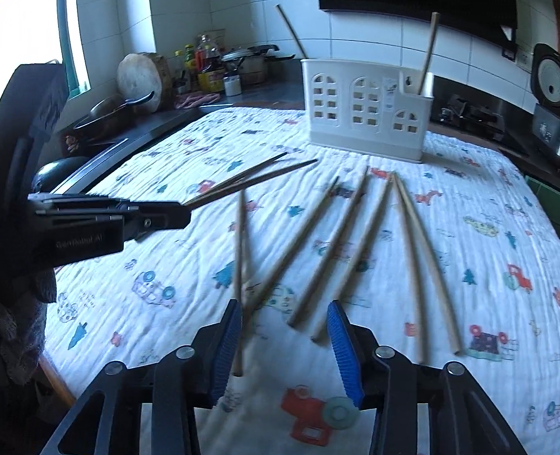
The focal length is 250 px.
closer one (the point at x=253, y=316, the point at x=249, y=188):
the point at x=253, y=316
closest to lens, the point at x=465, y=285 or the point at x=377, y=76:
the point at x=465, y=285
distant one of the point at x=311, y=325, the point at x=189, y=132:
the point at x=189, y=132
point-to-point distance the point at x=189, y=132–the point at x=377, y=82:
425 mm
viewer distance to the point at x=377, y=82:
279 mm
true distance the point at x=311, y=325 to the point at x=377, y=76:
316 mm
